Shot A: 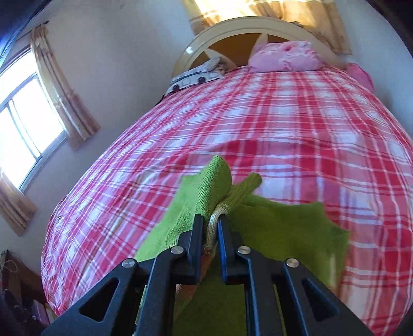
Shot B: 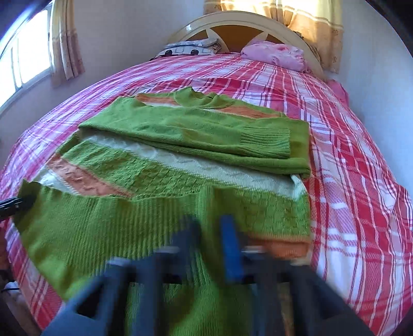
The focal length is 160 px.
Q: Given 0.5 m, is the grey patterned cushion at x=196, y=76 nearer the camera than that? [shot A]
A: No.
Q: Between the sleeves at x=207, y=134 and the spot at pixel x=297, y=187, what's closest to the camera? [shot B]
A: Between the sleeves at x=207, y=134 and the spot at pixel x=297, y=187, the one that comes first in depth is the spot at pixel x=297, y=187.
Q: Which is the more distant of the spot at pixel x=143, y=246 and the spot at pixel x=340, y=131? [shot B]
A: From the camera's viewpoint, the farther of the spot at pixel x=143, y=246 and the spot at pixel x=340, y=131 is the spot at pixel x=340, y=131.
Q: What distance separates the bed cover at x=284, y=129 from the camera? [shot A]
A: The distance from the camera to the bed cover at x=284, y=129 comes out to 0.352 m.
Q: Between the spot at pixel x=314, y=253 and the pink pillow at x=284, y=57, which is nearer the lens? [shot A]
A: Between the pink pillow at x=284, y=57 and the spot at pixel x=314, y=253, the one closer to the camera is the spot at pixel x=314, y=253.
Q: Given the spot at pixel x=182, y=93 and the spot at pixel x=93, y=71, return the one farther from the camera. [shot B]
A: Ranking the spot at pixel x=182, y=93 and the spot at pixel x=93, y=71 by depth, the farther comes out as the spot at pixel x=93, y=71.
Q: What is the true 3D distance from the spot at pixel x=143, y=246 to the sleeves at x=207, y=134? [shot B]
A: Measured point to point, the spot at pixel x=143, y=246 and the sleeves at x=207, y=134 are 0.155 m apart.
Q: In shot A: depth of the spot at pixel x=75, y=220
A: Relative to the camera, the spot at pixel x=75, y=220 sits at a depth of 0.441 m.
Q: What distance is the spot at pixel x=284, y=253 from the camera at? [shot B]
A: As far as I can tell, the spot at pixel x=284, y=253 is 0.107 m from the camera.
